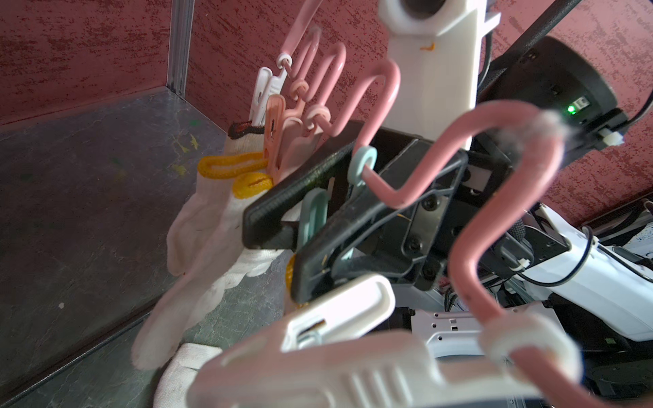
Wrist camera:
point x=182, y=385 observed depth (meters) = 0.306
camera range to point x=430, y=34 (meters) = 0.092
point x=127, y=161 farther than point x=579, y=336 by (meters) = 0.176
